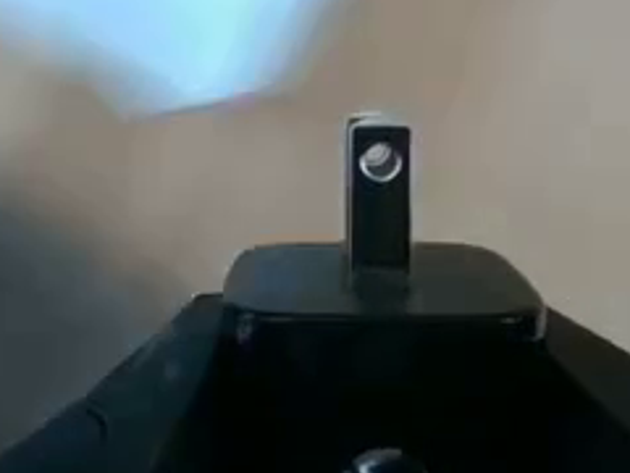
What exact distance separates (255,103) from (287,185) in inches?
1.15

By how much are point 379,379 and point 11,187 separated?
9.54 inches

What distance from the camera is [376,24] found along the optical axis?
0.275 meters

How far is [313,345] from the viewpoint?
0.083 m

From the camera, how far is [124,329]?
291 mm

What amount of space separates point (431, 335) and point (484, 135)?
19.7cm

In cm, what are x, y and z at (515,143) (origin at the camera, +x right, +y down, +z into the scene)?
(6.2, -3.0, 27.1)

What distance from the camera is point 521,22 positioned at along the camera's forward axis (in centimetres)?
26.9

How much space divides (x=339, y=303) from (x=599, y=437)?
0.027m

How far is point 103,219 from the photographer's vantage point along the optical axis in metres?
0.291

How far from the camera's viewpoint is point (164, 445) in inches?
2.61

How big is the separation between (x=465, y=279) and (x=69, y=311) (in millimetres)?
224

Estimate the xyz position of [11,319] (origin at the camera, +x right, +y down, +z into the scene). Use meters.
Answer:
(-0.108, 0.029, 0.297)

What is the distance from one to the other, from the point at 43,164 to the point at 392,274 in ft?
0.739

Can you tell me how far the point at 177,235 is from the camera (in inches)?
11.32

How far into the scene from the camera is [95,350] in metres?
0.293

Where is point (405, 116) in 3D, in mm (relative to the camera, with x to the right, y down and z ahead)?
(29, -39, 275)

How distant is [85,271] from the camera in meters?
0.293
